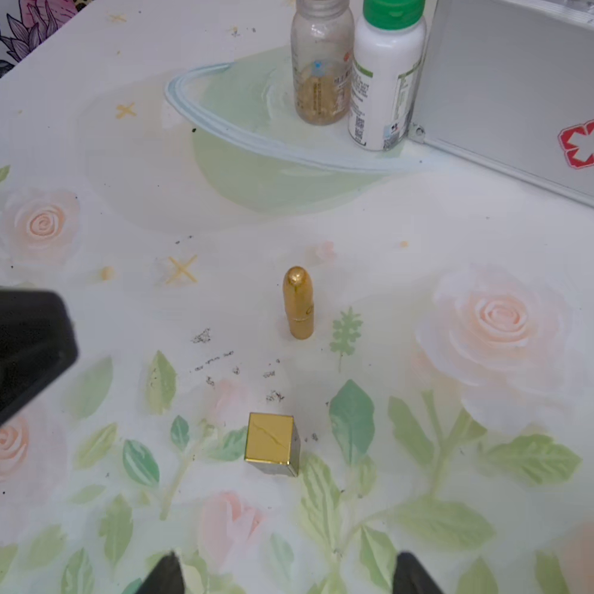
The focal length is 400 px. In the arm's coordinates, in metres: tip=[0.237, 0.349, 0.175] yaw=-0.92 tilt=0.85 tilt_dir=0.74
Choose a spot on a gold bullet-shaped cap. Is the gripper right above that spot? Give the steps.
Gold bullet-shaped cap: at (298, 281)
Spot straight below the gripper: (314, 535)
Error right in the image ~ -0.005 m
Error up in the image ~ 0.129 m
Image right, in the arm's axes = (cos(yaw), sin(yaw)) = (cos(-0.92), sin(-0.92)) = (0.606, -0.796)
Image up, in the arm's axes = (-sin(yaw), cos(yaw)) = (0.796, 0.606)
Move = error right * image right + error up * image up = -0.005 * (0.606, -0.796) + 0.129 * (0.796, 0.606) = (0.100, 0.082) m
Goal = tip + move = (0.237, 0.349) + (0.100, 0.082) = (0.337, 0.431) m
Length of the move = sqrt(0.100**2 + 0.082**2) = 0.129 m
Lined up (within 0.02 m)? 0.129 >= 0.02, so no
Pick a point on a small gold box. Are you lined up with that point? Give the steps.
Small gold box: at (274, 440)
Spot straight below the gripper: (314, 535)
Error right in the image ~ -0.016 m
Error up in the image ~ 0.043 m
Image right, in the arm's axes = (cos(yaw), sin(yaw)) = (cos(-0.92), sin(-0.92)) = (0.606, -0.796)
Image up, in the arm's axes = (-sin(yaw), cos(yaw)) = (0.796, 0.606)
Move = error right * image right + error up * image up = -0.016 * (0.606, -0.796) + 0.043 * (0.796, 0.606) = (0.025, 0.039) m
Goal = tip + move = (0.237, 0.349) + (0.025, 0.039) = (0.262, 0.388) m
Length of the move = sqrt(0.025**2 + 0.039**2) = 0.046 m
Lined up (within 0.02 m)? 0.046 >= 0.02, so no
